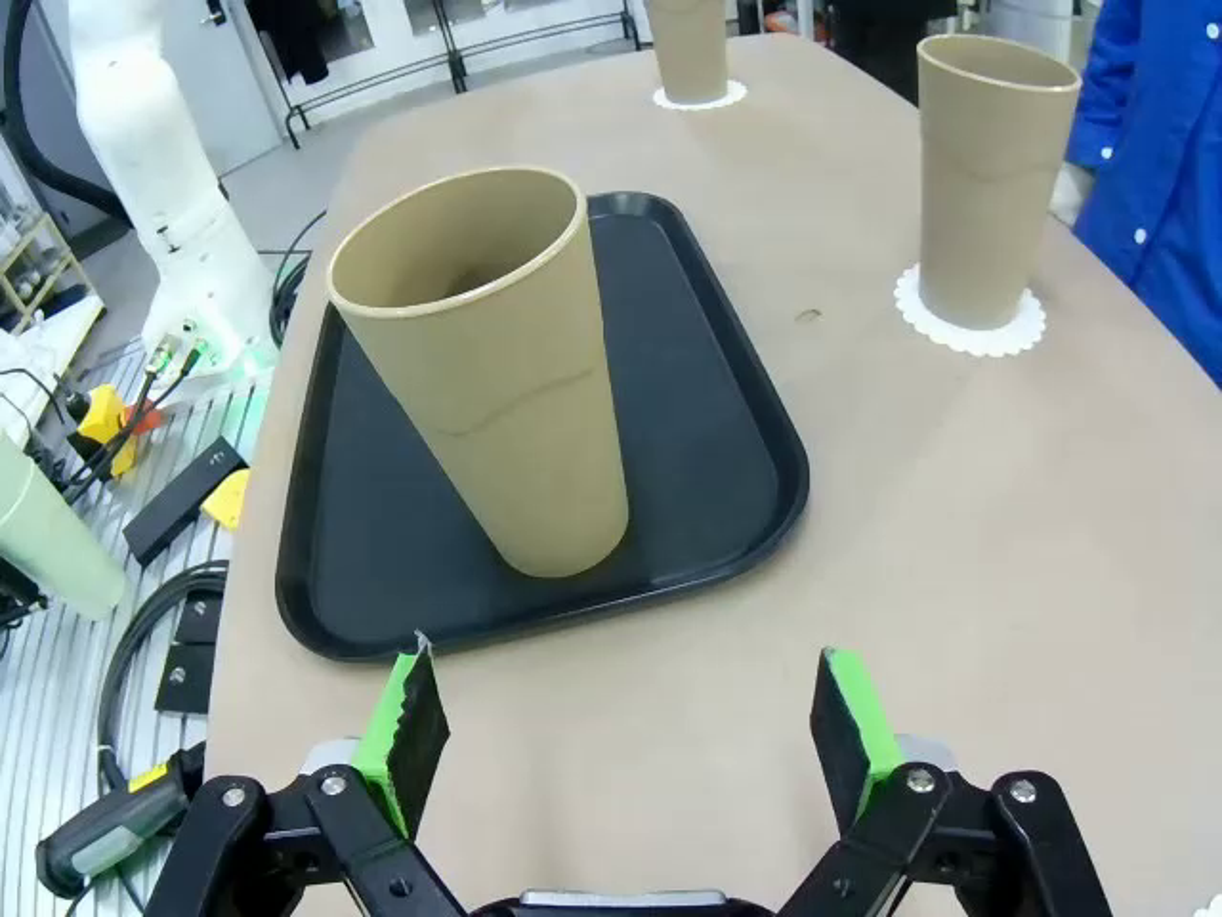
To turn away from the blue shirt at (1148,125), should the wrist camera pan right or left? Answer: left
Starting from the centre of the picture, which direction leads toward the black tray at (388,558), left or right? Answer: left
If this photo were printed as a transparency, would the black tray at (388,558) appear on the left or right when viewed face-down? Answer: right
